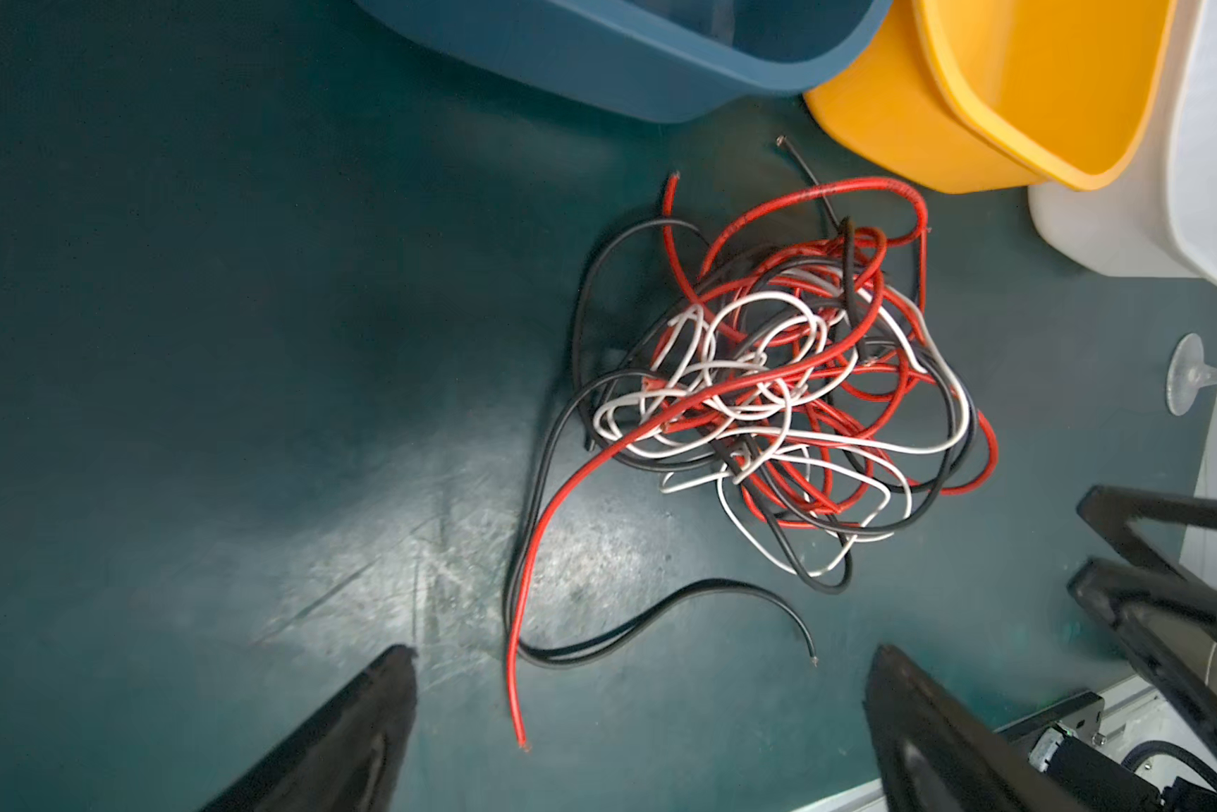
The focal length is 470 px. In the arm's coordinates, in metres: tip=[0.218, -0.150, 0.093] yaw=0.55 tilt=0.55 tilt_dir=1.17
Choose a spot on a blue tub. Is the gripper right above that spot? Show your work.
Blue tub: pixel (653, 60)
Where the gripper would land: (524, 525)
Offset right in the picture ≈ 0.022 m
Offset up in the picture ≈ 0.125 m
Picture right, in the arm's axes = (cos(yaw), sin(yaw)) = (cos(0.55), sin(0.55)) = (0.853, 0.523)
Picture up, in the arm's axes = (-sin(yaw), cos(yaw)) = (-0.523, 0.853)
Move = offset right × picture right + offset up × picture up = 0.022 × (0.853, 0.523) + 0.125 × (-0.523, 0.853) = (-0.047, 0.118) m
Goal = tip + move = (0.218, -0.150) + (-0.047, 0.118) = (0.171, -0.032) m
Distance to move = √((-0.047)² + 0.118²) = 0.127 m
Lined up (within 0.02 m)? 0.127 ≥ 0.02, so no
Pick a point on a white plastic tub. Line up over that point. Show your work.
White plastic tub: pixel (1179, 219)
Where the gripper would land: (524, 525)
Offset right in the picture ≈ 0.302 m
Offset up in the picture ≈ 0.112 m
Picture right, in the arm's axes = (cos(yaw), sin(yaw)) = (cos(0.55), sin(0.55)) = (0.853, 0.523)
Picture up, in the arm's axes = (-sin(yaw), cos(yaw)) = (-0.523, 0.853)
Move = offset right × picture right + offset up × picture up = 0.302 × (0.853, 0.523) + 0.112 × (-0.523, 0.853) = (0.199, 0.253) m
Goal = tip + move = (0.218, -0.150) + (0.199, 0.253) = (0.417, 0.103) m
Distance to move = √(0.199² + 0.253²) = 0.322 m
Lined up before the move (within 0.02 m)? 0.322 ≥ 0.02, so no
